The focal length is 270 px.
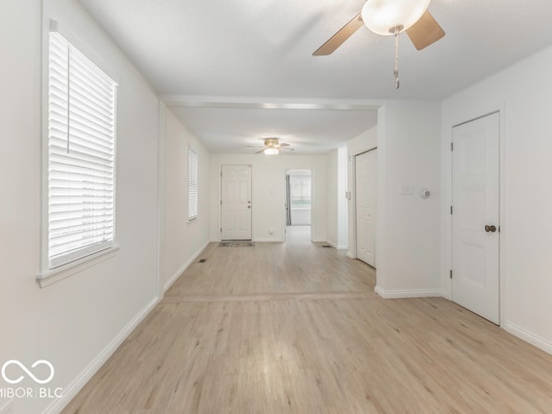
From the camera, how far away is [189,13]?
1.81 meters

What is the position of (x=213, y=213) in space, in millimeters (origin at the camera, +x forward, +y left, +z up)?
(7384, 1647, -180)

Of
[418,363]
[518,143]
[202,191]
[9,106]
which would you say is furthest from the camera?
[202,191]

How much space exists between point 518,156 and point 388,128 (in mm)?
1328

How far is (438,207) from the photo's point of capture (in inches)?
133

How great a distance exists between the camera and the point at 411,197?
11.0 ft

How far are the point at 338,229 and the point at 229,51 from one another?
4960 mm

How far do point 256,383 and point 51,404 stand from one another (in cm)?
113

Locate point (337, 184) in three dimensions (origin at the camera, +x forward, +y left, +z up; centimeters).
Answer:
(648, -146, 53)

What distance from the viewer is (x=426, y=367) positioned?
1.93m

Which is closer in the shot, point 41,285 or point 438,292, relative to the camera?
point 41,285

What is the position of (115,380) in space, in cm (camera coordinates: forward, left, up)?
(185, 105, -115)

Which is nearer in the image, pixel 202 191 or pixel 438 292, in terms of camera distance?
pixel 438 292

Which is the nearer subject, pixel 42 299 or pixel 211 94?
pixel 42 299

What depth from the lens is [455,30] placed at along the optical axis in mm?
1927

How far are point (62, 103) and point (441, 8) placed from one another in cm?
238

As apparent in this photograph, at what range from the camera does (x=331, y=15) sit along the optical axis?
1.81 metres

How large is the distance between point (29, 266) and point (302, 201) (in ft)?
36.7

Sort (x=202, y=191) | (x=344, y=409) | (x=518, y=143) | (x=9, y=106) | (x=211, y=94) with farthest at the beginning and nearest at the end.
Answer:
(x=202, y=191), (x=211, y=94), (x=518, y=143), (x=344, y=409), (x=9, y=106)

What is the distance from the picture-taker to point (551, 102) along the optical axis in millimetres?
2122

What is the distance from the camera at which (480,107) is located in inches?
109

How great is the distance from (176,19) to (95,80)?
0.71 meters

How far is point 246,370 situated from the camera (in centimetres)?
194
